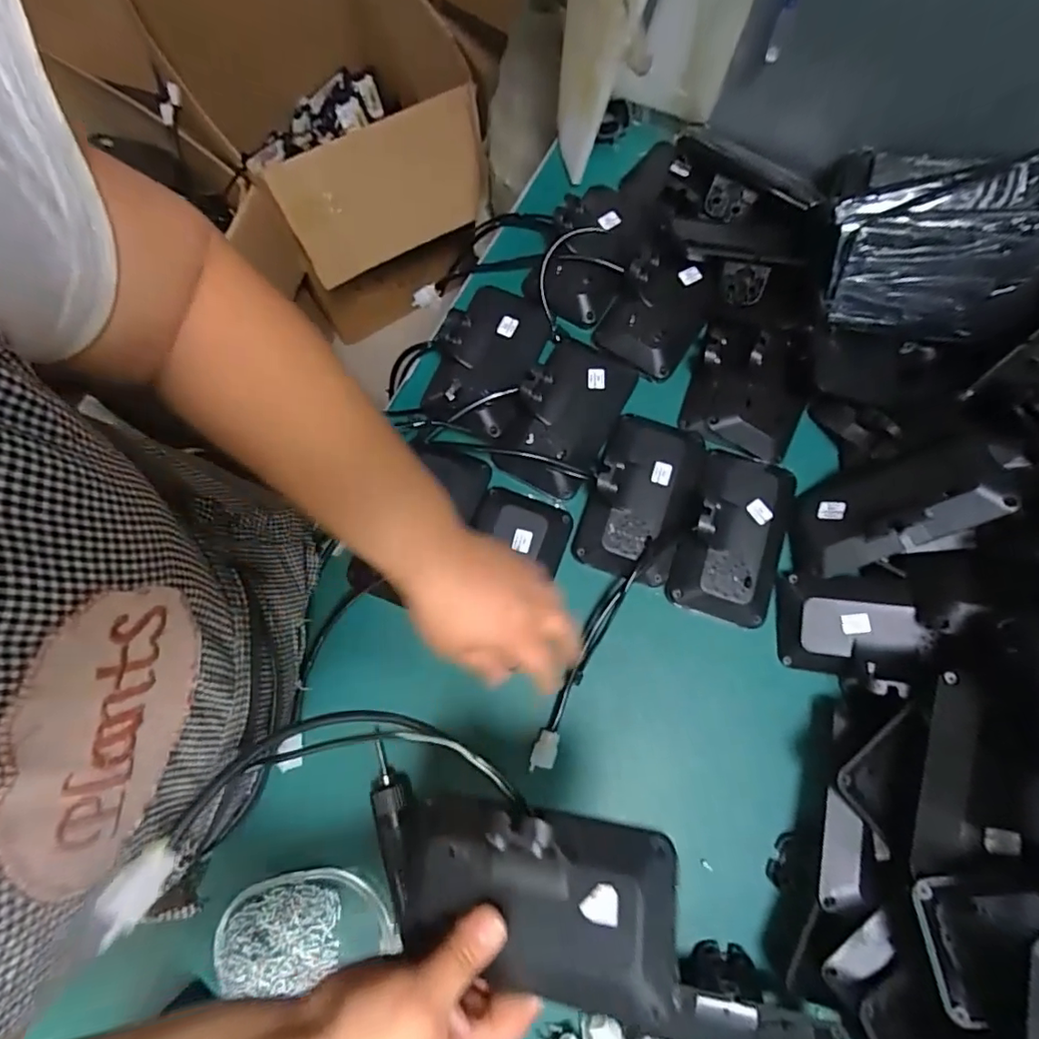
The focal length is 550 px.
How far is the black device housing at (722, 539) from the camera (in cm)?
50.8
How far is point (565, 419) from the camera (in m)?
0.52
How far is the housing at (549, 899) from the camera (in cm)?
31.0
